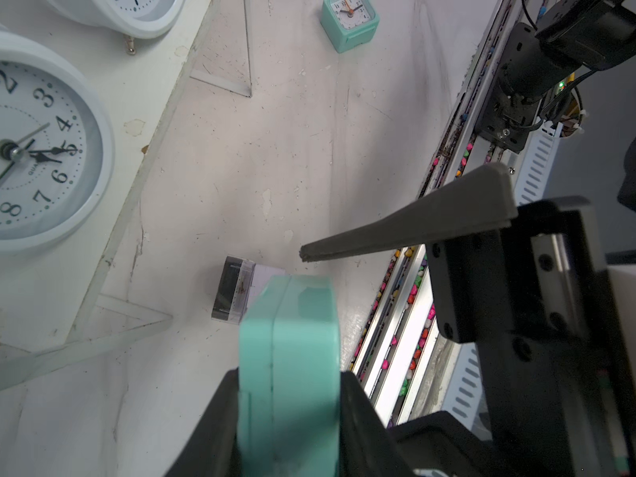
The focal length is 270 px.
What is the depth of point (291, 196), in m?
0.339
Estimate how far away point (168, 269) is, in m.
0.308
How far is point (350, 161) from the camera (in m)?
0.355
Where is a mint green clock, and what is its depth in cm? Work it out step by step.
Position in the image: (349, 18)
Edges: (322, 26), (377, 26)
Span in pixels = 377 - 322 = 55 px
Actual span ≈ 7.4 cm
Distance from the camera = focal length * actual span / span in pixels = 270 * 7.4 / 55 = 36.3 cm
